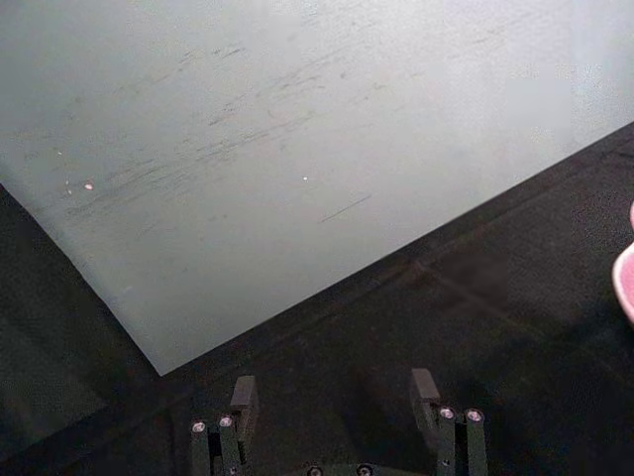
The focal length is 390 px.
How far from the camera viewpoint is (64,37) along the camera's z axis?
53.2 centimetres

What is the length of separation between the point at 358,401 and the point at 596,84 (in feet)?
3.15

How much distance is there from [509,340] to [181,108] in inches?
21.58

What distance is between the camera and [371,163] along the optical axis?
29.34 inches

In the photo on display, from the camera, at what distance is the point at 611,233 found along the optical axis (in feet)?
1.23

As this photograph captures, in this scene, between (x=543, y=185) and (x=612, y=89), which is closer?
(x=543, y=185)

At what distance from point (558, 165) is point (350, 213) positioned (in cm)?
36.5

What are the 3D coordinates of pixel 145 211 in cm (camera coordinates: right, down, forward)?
(-28.2, -3.3, 63.3)

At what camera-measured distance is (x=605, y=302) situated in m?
0.32

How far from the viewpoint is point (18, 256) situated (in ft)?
1.74

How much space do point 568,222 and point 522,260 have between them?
0.247 feet

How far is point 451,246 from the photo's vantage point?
16.68 inches

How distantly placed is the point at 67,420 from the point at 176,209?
0.34 meters

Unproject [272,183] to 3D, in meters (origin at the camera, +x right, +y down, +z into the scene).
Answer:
(-0.081, -0.085, 0.691)

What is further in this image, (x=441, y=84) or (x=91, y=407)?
(x=441, y=84)

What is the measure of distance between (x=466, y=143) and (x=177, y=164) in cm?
56.6

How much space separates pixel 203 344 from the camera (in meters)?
0.73

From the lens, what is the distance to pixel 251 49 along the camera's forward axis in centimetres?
61.5

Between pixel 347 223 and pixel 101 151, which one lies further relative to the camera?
pixel 347 223

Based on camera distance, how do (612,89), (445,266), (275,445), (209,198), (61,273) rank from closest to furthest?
1. (275,445)
2. (445,266)
3. (61,273)
4. (209,198)
5. (612,89)

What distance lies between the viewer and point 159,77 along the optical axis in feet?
1.92

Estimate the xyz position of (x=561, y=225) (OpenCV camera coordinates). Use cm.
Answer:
(25.2, -0.7, 40.1)

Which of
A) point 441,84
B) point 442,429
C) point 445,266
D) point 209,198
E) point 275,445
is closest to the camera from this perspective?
point 442,429
